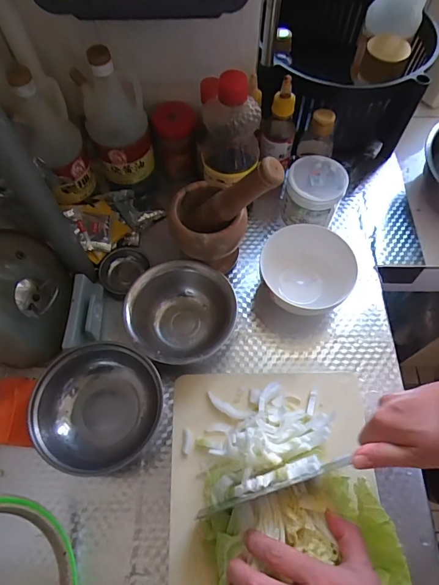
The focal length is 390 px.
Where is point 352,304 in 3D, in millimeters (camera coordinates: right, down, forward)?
(190, 17, 555)

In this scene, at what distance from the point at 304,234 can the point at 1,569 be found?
1.737ft

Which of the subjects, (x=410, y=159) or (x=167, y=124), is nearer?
(x=167, y=124)

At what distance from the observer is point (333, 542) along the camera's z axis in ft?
1.246

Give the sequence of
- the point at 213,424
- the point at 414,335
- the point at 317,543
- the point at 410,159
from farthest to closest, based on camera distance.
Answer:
the point at 414,335 > the point at 410,159 > the point at 213,424 > the point at 317,543

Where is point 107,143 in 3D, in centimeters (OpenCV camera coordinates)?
(-15.7, -20.9, 54.6)

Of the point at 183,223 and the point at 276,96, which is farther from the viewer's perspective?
the point at 276,96

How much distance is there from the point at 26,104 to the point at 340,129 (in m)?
0.461

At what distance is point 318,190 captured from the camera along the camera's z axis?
540 mm

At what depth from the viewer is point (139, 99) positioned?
55.2 cm

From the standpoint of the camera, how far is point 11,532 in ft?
1.410

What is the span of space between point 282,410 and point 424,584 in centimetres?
22.6

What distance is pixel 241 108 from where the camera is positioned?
1.544 feet

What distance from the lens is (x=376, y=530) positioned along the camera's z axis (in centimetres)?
41.2

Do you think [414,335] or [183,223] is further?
[414,335]

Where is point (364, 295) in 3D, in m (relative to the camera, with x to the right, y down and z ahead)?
(0.210, 0.004, 0.565)

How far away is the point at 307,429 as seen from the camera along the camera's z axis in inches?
18.45

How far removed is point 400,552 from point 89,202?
1.923ft

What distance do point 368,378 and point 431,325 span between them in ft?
2.134

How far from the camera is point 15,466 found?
0.466m

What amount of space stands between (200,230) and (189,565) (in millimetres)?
380

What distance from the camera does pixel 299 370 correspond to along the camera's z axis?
20.26 inches

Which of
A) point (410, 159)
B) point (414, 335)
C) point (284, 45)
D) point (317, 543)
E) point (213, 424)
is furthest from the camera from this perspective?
point (414, 335)
